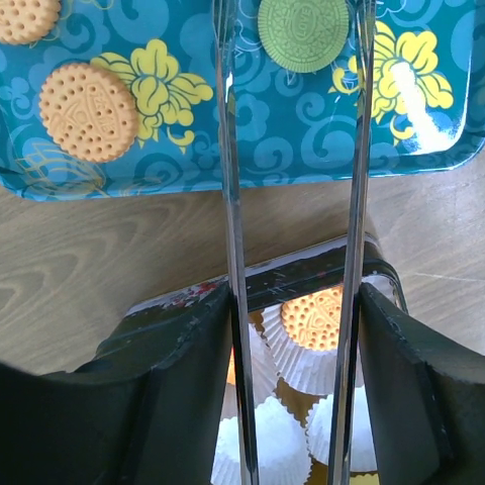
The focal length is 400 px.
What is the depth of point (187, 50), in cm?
19.8
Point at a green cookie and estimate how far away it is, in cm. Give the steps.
Position in the image: (303, 32)
Edge pixels: (260, 36), (346, 36)
Size in pixels = 346 - 260 = 86 px
True size ~ 4.2 cm
Distance from the camera = focal length * true size / size in pixels = 400 * 4.2 / 86 = 19.5 cm
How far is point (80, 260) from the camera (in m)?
0.242
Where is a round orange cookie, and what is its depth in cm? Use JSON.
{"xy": [88, 111], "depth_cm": 19.7}
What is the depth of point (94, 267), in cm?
24.4
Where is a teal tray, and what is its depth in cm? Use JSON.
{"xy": [431, 111], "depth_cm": 21.4}
